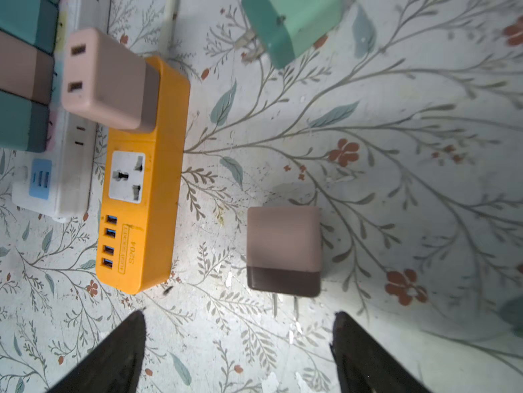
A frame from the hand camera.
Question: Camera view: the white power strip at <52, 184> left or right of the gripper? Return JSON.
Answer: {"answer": "left"}

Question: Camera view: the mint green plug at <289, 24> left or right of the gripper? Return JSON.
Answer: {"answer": "right"}

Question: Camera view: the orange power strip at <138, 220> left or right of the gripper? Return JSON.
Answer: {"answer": "left"}

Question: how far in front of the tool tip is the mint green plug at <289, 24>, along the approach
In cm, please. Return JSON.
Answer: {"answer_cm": 8.9}

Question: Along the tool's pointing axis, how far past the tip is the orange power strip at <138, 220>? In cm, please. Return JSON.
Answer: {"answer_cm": 7.3}

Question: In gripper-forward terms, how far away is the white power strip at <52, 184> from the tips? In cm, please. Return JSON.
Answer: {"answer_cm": 12.3}

